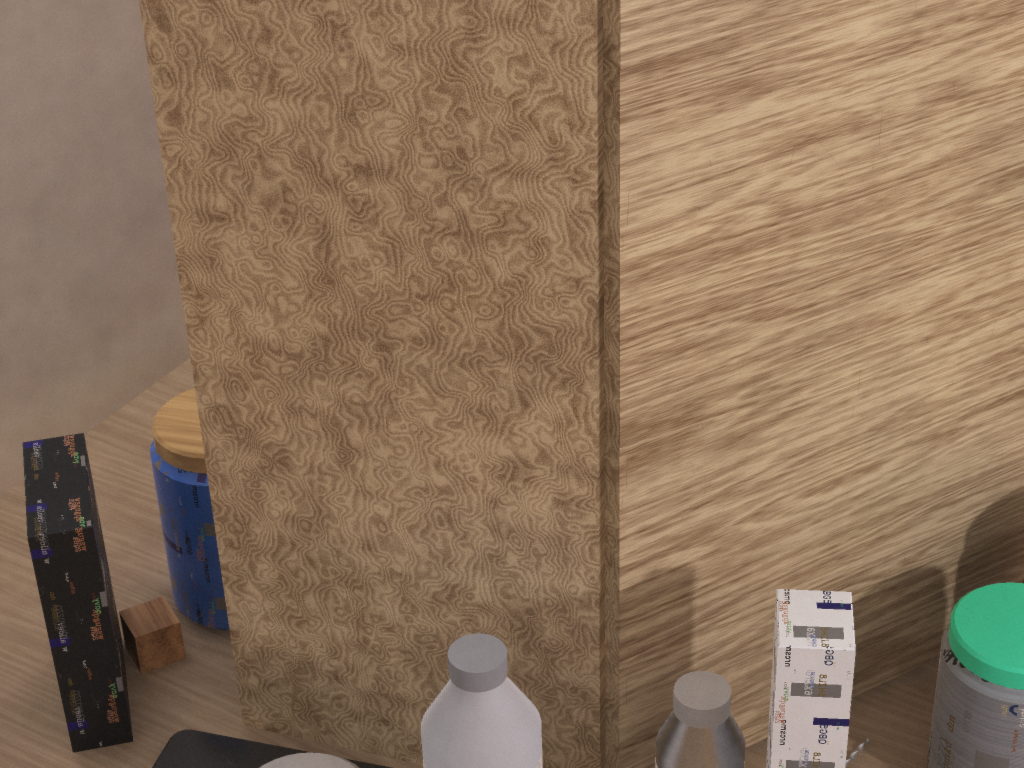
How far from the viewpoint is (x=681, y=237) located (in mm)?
917

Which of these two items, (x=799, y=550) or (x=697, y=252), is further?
(x=799, y=550)

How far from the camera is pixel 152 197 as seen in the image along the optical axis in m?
1.576

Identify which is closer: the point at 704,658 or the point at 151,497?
the point at 704,658

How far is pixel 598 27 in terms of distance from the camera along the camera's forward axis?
85.0 centimetres

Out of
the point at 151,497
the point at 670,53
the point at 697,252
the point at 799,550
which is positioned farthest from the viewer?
the point at 151,497

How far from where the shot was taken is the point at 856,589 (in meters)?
1.121

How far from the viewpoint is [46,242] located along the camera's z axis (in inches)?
58.35

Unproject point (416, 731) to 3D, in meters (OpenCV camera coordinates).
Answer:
(-0.056, 0.203, 1.124)

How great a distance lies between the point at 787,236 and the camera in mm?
954

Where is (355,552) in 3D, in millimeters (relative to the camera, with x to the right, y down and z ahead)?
(-86, 93, 1062)

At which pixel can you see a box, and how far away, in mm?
(76, 591), 1092 mm

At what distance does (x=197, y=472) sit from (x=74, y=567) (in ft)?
0.384

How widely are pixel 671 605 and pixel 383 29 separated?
1.164ft

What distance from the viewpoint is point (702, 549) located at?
3.387 ft

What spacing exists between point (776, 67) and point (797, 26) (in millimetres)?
21

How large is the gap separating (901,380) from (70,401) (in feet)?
2.495

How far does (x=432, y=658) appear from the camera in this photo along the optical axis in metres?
1.087
